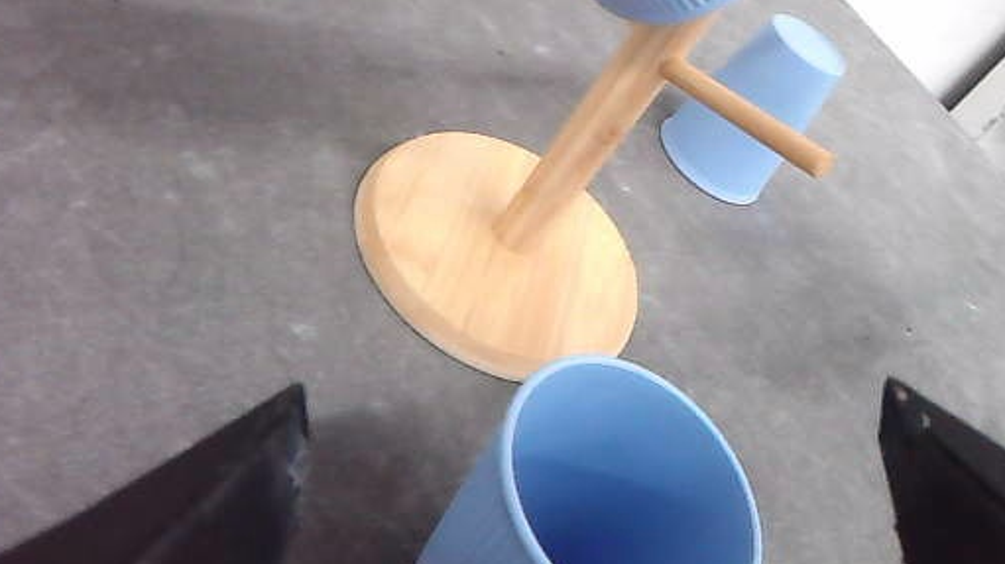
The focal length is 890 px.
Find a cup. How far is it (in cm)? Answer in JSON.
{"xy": [598, 541], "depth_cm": 30.9}
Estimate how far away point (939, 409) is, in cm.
11.6
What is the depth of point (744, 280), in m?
0.556
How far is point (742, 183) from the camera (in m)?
0.609
